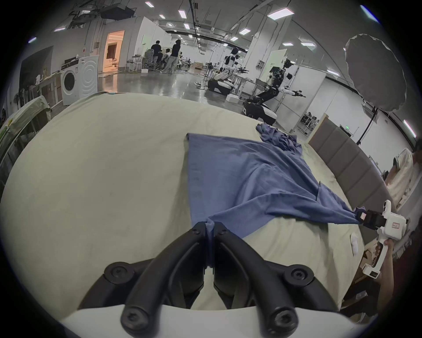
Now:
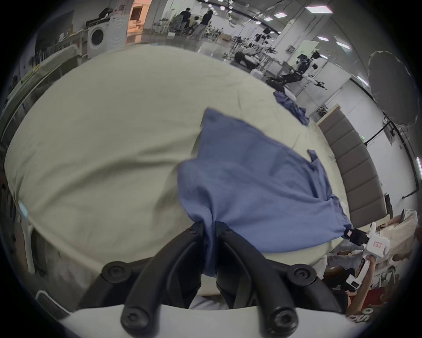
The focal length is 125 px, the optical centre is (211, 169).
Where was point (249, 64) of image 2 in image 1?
[223, 89]
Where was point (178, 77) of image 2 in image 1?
[115, 166]
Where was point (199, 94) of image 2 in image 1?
[142, 204]
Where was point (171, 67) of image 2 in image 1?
[111, 143]
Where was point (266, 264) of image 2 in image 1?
on the gripper
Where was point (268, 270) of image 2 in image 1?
on the gripper
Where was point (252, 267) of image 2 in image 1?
on the gripper
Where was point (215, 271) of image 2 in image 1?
on the gripper
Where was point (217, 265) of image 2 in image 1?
on the gripper
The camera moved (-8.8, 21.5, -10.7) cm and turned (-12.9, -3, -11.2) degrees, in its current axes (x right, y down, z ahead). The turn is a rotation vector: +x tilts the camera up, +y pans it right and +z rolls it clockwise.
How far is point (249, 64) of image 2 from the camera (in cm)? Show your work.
Match in image 1: (223, 89)
Lens distortion: too large to triangulate
Estimated depth ≈ 268.5 cm
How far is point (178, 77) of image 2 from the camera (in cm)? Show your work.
Match in image 1: (115, 166)
Lens distortion: too large to triangulate
Estimated depth ≈ 34.5 cm
